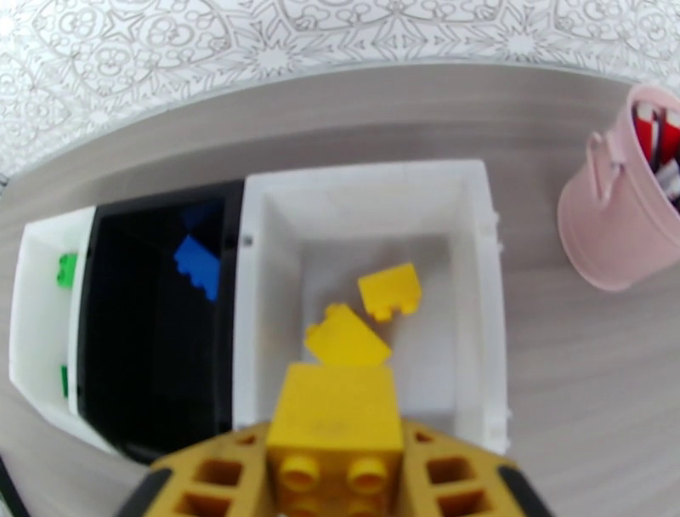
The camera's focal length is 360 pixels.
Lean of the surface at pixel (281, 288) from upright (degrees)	0°
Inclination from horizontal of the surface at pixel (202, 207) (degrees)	86°
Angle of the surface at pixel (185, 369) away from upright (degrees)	88°
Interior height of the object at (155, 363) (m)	0.08 m
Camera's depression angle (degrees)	71°
